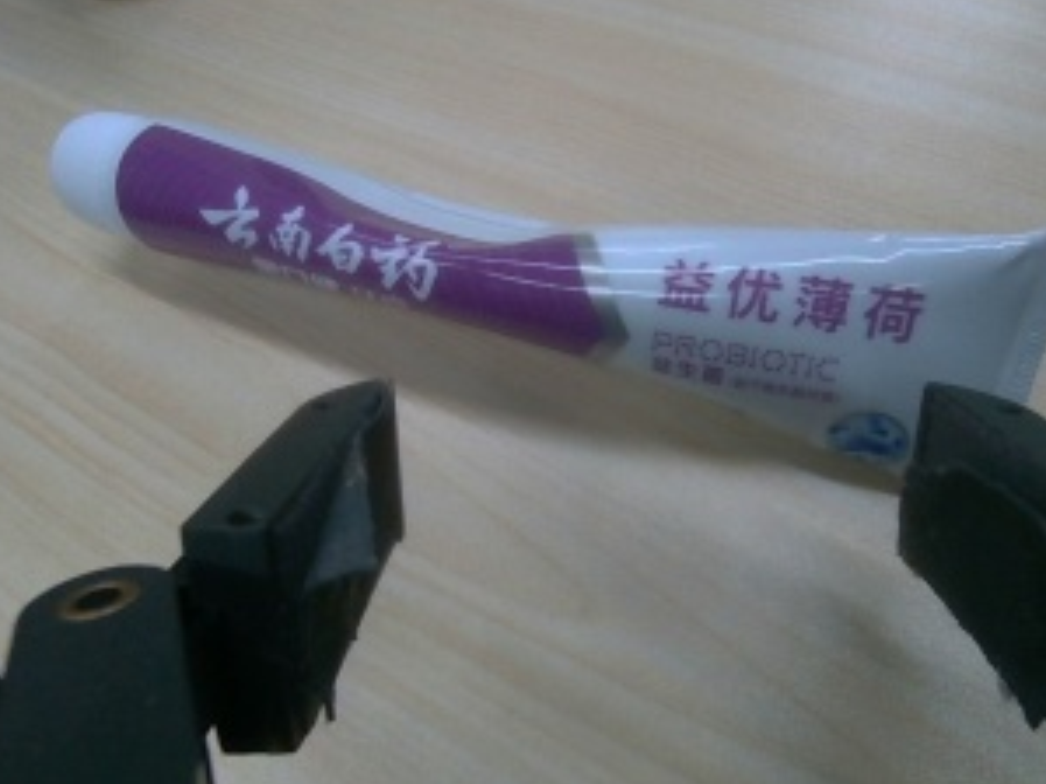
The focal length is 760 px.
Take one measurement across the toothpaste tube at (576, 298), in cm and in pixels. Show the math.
True span: about 17.0 cm
Opposite edges: (151, 247), (1040, 355)
Apparent span = sqrt((1040 - 151)^2 + (355 - 247)^2) = 896 px
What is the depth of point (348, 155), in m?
0.189
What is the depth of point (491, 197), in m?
0.176
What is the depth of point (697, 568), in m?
0.131
